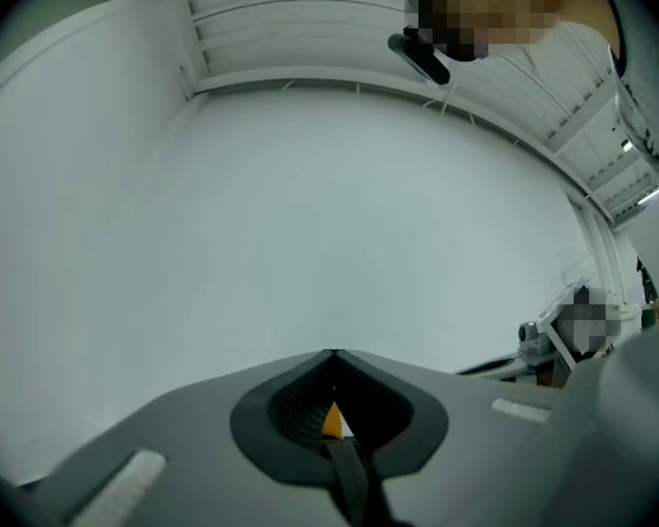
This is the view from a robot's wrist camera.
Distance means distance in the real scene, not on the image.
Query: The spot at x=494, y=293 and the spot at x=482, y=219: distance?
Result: 395 millimetres.
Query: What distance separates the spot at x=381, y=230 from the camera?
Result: 699 millimetres.
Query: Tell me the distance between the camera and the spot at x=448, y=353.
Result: 547 millimetres.
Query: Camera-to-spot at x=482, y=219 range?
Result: 767 millimetres.
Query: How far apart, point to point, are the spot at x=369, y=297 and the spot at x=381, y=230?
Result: 278 millimetres.
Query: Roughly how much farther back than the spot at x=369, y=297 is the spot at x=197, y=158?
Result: 144 millimetres.
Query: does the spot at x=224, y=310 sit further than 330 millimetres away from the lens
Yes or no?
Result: Yes.
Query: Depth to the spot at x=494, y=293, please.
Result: 639 millimetres.
